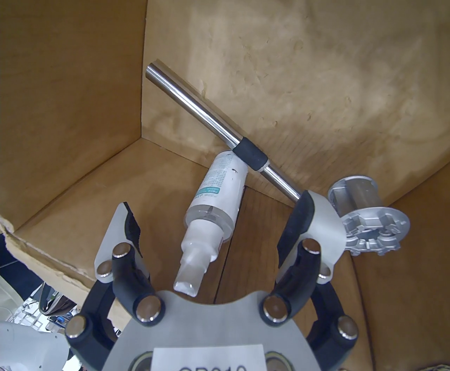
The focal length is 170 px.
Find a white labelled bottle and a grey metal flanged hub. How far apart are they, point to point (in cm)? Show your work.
White labelled bottle: pixel (211, 214), depth ~ 12.0 cm
Grey metal flanged hub: pixel (375, 227), depth ~ 12.8 cm
Difference across the image ~ 12.7 cm
Depth difference = 12.8 - 12.0 = 0.8 cm
Straight-line distance = sqrt(difference across the image**2 + depth difference**2) = sqrt(12.7**2 + 0.8**2) = 12.7 cm
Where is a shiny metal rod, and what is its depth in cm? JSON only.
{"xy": [158, 72], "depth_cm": 14.9}
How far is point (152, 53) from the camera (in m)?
0.148
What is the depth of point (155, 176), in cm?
17.6
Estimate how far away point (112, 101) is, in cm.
14.2
